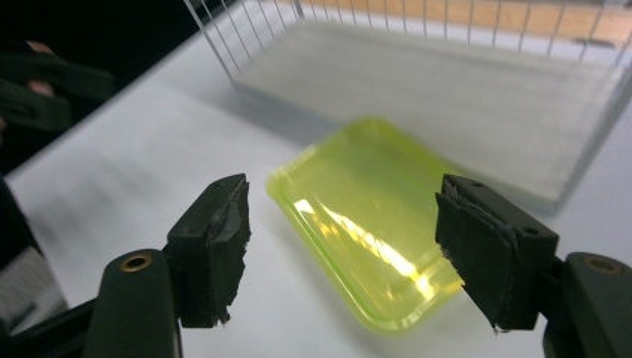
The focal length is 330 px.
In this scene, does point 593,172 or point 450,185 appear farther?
point 593,172

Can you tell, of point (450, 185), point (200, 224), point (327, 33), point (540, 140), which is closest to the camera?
point (200, 224)

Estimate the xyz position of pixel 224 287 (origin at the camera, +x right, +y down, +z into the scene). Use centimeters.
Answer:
(-2.2, 2.6, 7.7)

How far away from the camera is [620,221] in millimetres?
218

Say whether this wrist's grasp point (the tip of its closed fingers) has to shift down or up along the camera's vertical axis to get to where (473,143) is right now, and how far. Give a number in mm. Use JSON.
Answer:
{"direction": "up", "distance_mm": 36}

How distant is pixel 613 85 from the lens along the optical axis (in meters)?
0.265

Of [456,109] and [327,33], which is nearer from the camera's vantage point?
[456,109]

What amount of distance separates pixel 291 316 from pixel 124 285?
0.665 feet

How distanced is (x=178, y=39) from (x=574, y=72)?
854mm

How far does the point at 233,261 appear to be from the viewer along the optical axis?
0.271 ft

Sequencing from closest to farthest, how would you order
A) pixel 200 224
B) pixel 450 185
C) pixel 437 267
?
pixel 200 224, pixel 450 185, pixel 437 267

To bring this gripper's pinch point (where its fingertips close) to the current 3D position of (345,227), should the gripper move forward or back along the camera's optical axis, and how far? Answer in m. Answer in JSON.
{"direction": "forward", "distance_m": 0.112}

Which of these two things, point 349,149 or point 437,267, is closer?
point 437,267

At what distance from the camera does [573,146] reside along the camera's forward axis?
24.4 cm

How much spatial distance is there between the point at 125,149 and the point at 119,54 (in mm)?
568

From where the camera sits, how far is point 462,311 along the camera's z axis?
21.5 cm

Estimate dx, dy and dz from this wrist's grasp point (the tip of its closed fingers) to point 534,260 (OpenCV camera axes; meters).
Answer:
(0.036, 0.010, -0.047)

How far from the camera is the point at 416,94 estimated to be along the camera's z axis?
323 mm

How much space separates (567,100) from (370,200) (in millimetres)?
193

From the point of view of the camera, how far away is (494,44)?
330 millimetres

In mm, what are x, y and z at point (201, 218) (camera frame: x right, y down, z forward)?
(-26, 9, 75)

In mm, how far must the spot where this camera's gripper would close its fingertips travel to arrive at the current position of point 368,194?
129

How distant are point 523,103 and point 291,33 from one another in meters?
0.316

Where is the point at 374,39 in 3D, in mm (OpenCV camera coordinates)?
(73, -170, 395)

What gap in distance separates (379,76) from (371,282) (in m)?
0.237

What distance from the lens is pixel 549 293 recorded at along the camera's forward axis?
6.4 centimetres

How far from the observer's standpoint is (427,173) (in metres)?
0.234
